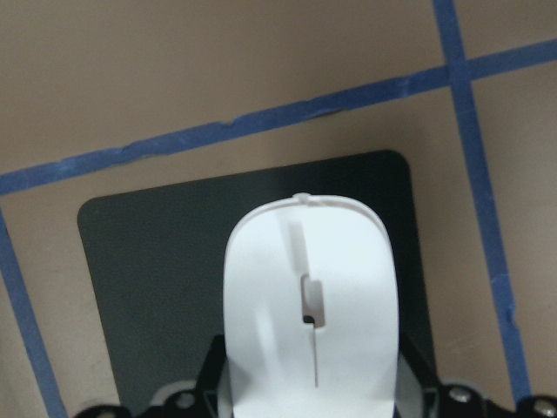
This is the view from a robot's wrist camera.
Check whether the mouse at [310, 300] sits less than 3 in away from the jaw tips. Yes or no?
Yes
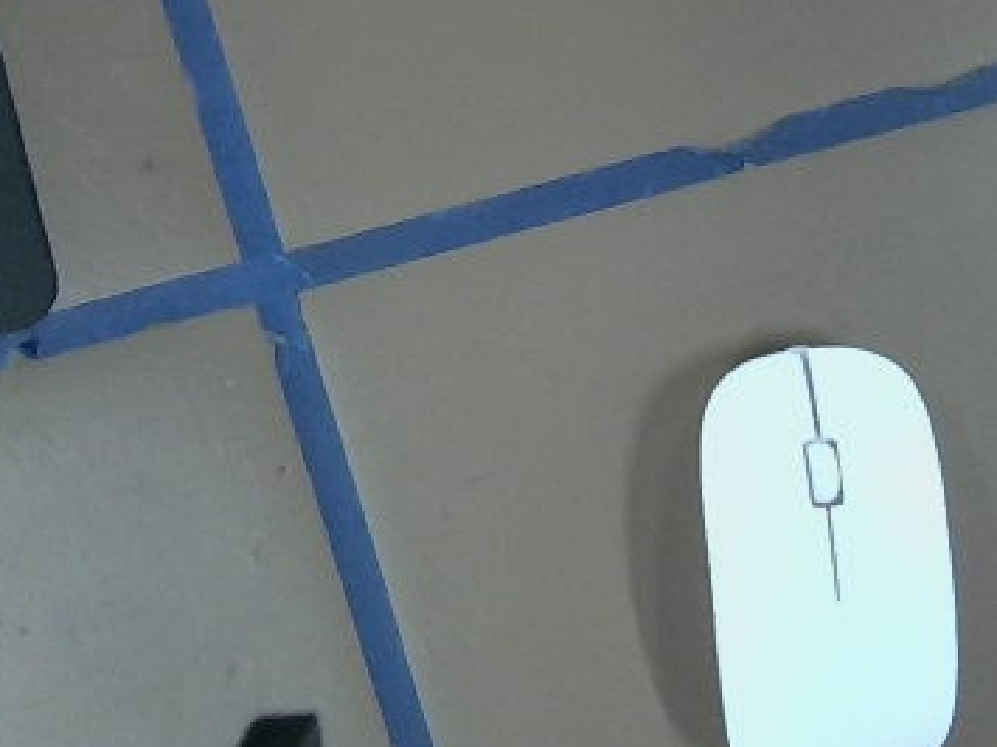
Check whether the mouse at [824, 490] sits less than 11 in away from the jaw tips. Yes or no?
Yes
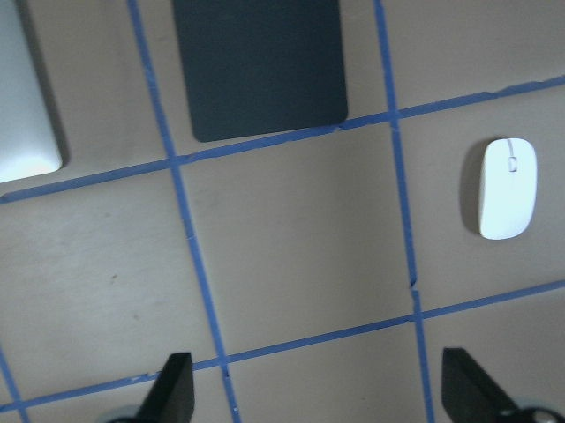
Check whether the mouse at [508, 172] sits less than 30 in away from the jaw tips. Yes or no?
Yes
